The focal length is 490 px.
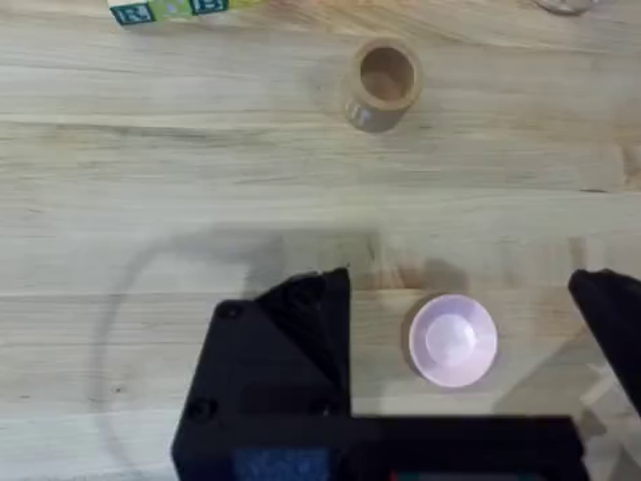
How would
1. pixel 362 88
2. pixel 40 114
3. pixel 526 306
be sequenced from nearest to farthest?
1. pixel 362 88
2. pixel 40 114
3. pixel 526 306

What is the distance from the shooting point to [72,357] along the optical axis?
0.393 m

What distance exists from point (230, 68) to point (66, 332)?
253 mm

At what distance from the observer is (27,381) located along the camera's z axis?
1.275 feet

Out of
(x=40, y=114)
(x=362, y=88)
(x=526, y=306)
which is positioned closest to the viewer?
(x=362, y=88)

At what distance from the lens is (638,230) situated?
17.77 inches

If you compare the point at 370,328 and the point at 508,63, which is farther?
the point at 508,63

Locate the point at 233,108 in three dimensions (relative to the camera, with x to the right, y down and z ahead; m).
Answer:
(-0.074, -0.113, 0.423)

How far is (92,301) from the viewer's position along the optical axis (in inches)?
15.69

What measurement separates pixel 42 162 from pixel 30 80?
6.7cm

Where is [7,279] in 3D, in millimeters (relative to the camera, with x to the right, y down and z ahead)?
(-242, 31, 394)

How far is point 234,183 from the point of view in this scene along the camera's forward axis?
418 millimetres

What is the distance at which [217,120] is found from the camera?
0.421m

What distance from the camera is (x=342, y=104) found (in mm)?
429

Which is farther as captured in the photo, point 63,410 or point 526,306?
point 526,306

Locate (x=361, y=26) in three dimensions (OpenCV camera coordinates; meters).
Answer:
(0.038, -0.194, 0.441)

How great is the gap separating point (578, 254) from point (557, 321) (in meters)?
0.067

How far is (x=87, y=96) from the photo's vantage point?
1.353ft

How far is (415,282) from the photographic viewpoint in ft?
1.396

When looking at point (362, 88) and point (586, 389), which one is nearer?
point (362, 88)

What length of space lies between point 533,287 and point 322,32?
300mm

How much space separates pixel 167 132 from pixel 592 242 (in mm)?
396

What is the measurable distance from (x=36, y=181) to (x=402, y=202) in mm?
300
